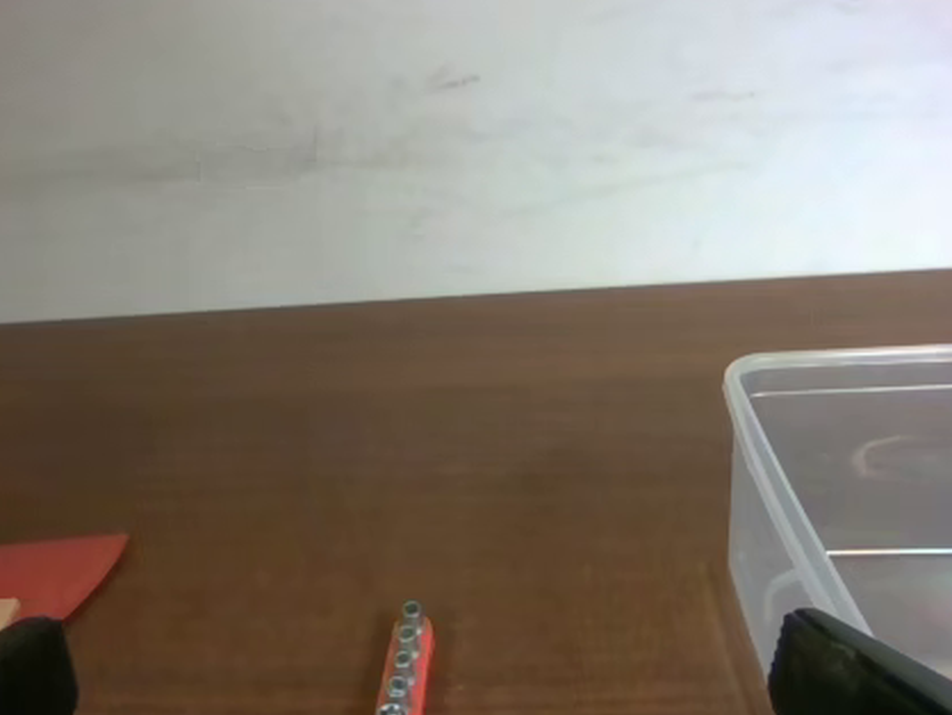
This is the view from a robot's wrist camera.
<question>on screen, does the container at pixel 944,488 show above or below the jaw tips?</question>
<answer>Above</answer>
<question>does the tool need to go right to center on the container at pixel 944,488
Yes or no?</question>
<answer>Yes</answer>
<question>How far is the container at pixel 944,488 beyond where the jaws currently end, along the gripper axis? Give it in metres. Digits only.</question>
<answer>0.20</answer>
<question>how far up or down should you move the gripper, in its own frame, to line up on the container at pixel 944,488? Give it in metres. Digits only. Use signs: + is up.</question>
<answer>-0.10</answer>
